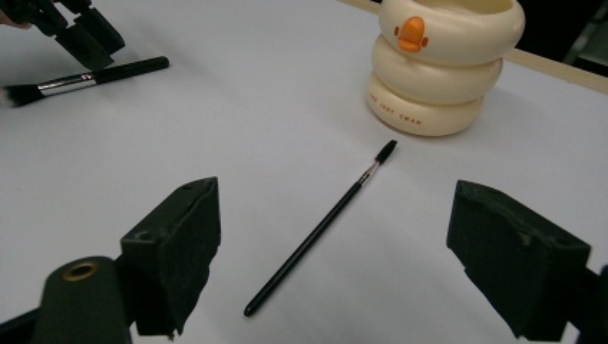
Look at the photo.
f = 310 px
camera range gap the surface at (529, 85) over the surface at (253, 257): 14cm.
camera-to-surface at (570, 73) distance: 38cm.
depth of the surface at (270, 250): 19cm.
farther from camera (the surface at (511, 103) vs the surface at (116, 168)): The surface at (511, 103).
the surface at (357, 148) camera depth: 25cm.
